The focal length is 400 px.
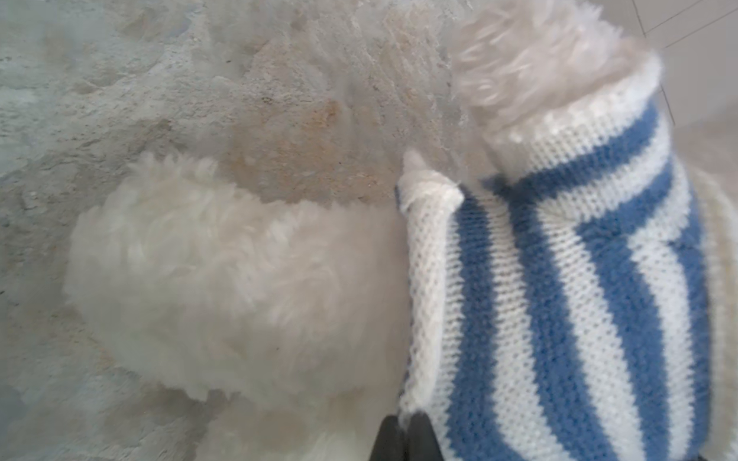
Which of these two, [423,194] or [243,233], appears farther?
[243,233]

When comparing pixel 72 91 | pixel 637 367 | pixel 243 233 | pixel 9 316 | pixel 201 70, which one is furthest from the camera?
pixel 201 70

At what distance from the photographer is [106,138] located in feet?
0.64

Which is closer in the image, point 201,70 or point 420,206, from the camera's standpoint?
point 420,206

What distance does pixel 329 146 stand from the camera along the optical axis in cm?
26.3

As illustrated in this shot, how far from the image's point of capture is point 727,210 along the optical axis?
92 millimetres

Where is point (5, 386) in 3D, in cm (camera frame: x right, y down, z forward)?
(-13.2, 5.2, 16.1)

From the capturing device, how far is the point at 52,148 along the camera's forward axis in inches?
7.23

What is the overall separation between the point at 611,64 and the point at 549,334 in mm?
61

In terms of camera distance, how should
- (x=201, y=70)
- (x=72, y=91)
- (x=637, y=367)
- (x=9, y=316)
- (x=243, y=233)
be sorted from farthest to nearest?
(x=201, y=70), (x=72, y=91), (x=9, y=316), (x=243, y=233), (x=637, y=367)

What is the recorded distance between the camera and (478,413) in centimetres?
9.2

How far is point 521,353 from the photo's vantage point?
0.09 metres

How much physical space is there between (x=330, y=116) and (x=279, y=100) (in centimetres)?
3.6

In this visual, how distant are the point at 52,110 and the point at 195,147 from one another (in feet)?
0.19

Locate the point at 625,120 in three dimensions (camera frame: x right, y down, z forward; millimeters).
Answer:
(58, -23, 83)

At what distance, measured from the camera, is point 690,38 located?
1.836 feet

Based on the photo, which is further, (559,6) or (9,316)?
(9,316)

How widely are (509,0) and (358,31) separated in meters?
0.22

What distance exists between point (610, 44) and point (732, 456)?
0.10m

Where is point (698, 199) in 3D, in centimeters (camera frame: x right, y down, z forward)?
(8.5, -0.7, 9.4)

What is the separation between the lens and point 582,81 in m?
0.09

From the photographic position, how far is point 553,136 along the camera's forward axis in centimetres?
8.7

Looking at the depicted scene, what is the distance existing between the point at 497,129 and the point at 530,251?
0.03 m
